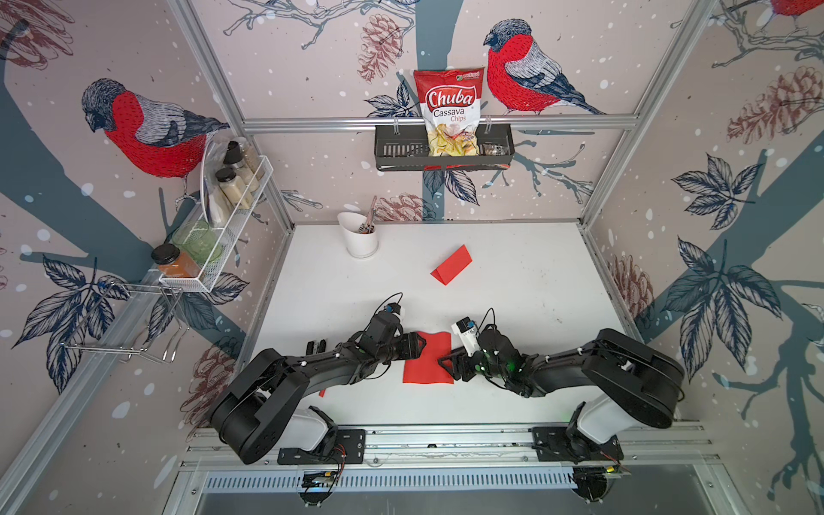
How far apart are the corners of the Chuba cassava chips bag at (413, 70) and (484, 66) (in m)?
0.183
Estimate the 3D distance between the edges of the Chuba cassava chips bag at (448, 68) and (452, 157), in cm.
22.0
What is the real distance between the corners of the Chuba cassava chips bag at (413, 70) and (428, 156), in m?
0.219
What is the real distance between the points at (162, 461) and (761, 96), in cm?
146.1
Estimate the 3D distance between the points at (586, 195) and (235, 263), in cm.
126.4
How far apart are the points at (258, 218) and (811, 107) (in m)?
1.361
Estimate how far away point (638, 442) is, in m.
0.759
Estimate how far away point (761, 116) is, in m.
0.622
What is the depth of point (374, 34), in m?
0.802
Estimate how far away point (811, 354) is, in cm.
55.4
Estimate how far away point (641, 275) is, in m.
0.974
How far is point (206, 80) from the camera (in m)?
0.820
